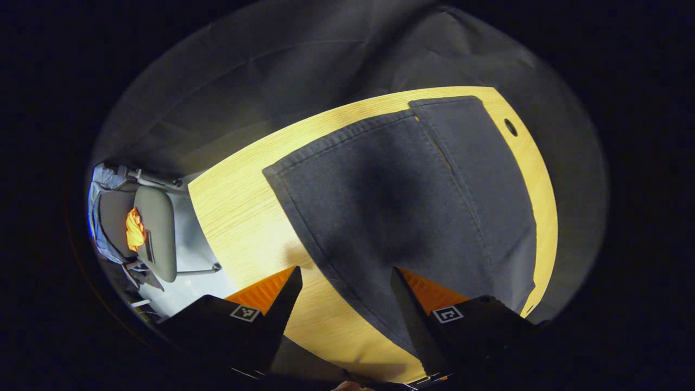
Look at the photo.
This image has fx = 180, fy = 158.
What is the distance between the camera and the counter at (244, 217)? 173 millimeters.
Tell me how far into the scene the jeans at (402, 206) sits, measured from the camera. 192 millimeters.
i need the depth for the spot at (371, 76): 537 millimeters.
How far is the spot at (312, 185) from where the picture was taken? 182 millimeters.
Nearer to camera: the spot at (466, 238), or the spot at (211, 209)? The spot at (211, 209).
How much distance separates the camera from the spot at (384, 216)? 189 millimeters.
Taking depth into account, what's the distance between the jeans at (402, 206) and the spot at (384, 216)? 25 millimeters.
